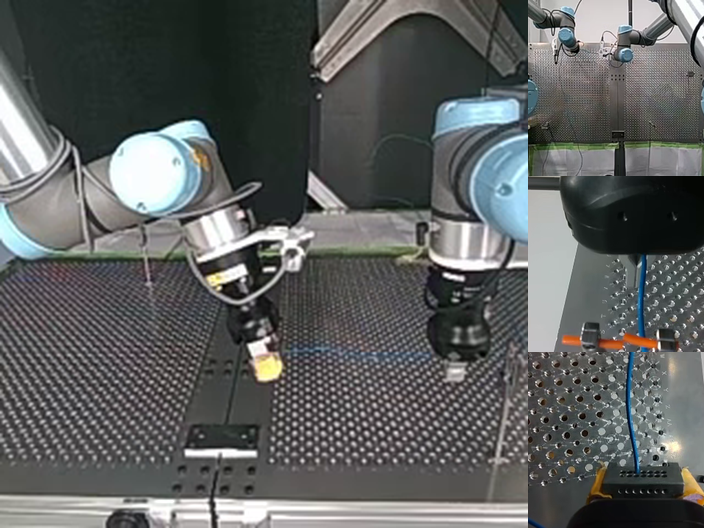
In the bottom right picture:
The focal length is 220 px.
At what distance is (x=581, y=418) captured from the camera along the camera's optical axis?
262 mm

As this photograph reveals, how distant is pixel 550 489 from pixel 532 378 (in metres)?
0.124

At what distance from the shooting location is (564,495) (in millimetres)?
259

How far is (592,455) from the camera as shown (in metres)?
0.261

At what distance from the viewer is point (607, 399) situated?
0.262 m

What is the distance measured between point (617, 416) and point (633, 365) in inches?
2.51

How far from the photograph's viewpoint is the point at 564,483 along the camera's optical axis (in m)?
0.259

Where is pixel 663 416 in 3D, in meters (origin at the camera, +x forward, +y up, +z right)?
(0.266, 0.029, 0.058)

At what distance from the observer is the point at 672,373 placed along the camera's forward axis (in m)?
0.266

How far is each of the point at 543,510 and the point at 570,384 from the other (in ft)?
0.478

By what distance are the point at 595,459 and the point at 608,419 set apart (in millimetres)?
49

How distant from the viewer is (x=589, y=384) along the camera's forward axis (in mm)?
260

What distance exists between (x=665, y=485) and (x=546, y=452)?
183mm

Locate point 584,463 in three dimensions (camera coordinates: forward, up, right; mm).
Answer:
(261, -28, -37)

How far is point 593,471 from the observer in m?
0.261

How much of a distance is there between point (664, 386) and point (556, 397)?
0.125 meters

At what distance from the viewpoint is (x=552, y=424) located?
25.8cm

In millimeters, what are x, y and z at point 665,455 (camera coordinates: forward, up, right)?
(266, -18, 61)
